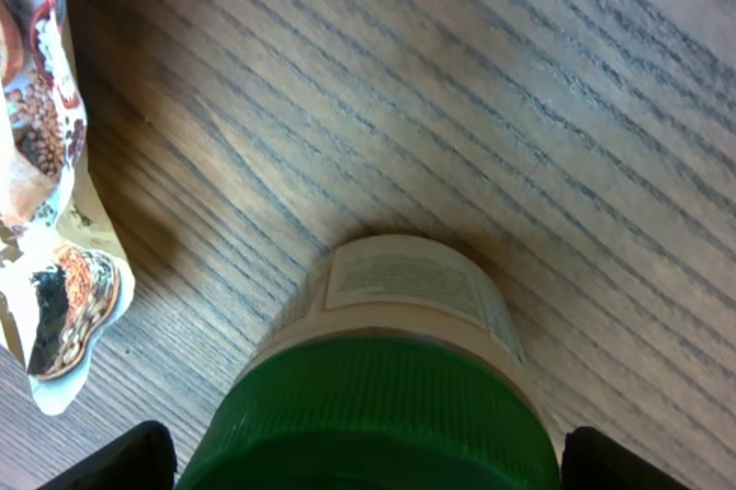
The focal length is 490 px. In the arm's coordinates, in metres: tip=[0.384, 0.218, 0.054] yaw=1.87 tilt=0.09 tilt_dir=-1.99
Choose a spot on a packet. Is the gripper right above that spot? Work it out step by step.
Packet: at (15, 272)
Where the gripper would land: (394, 314)
Gap right in the image: about -0.111 m
Gap up in the image: about 0.013 m
Image right, in the arm's axes = (cos(yaw), sin(yaw)) = (cos(1.87), sin(1.87)) = (-0.295, 0.956)
Image up, in the arm's axes = (-sin(yaw), cos(yaw)) = (-0.956, -0.295)
Move = gap right * image right + gap up * image up = -0.111 * (-0.295, 0.956) + 0.013 * (-0.956, -0.295) = (0.020, -0.110) m
Goal = tip + move = (0.384, 0.218) + (0.020, -0.110) = (0.404, 0.108) m
Length of the move = sqrt(0.020^2 + (-0.110)^2) = 0.112 m
Lined up (within 0.02 m)? 0.112 >= 0.02, so no
